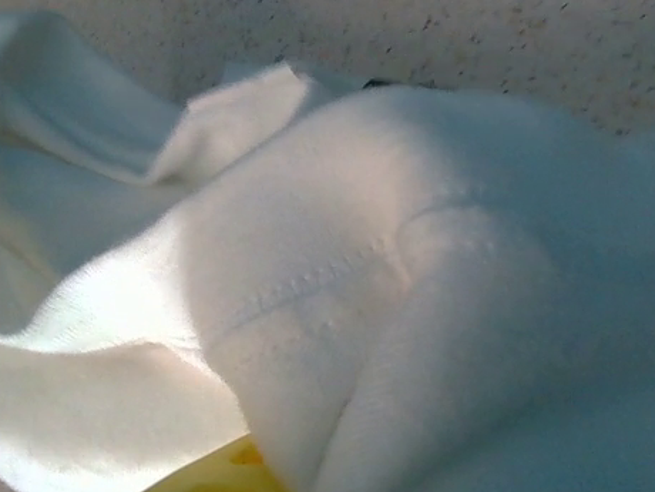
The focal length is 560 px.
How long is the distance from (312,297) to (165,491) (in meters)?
0.03

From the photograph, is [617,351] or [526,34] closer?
[617,351]

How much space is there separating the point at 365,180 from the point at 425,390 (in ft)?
0.09

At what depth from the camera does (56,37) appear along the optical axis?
14.9 cm

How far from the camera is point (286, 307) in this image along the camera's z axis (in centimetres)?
7.1

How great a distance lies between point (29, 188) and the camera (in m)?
0.12

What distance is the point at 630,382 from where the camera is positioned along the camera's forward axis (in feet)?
0.21

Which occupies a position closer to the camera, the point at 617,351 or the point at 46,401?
the point at 617,351

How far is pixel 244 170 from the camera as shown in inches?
3.02

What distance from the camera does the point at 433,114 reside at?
71mm

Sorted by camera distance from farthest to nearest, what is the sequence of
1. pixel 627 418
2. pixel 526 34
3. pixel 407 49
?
pixel 407 49
pixel 526 34
pixel 627 418

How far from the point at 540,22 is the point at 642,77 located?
0.04 metres

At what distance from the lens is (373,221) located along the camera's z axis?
6.8cm

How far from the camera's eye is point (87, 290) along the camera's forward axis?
3.70 inches

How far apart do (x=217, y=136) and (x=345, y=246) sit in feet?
0.22

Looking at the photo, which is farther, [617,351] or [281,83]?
[281,83]

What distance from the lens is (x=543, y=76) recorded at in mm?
208

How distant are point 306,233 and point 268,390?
0.067 ft

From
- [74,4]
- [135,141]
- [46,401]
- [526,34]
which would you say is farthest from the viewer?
[74,4]

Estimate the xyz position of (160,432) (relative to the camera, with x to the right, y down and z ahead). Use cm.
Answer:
(-3.4, 3.7, 11.1)

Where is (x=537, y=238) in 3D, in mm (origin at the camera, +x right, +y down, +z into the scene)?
(24, -1, 63)

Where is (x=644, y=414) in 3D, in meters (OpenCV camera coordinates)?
(0.035, 0.019, 0.062)

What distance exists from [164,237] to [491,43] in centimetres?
18.1
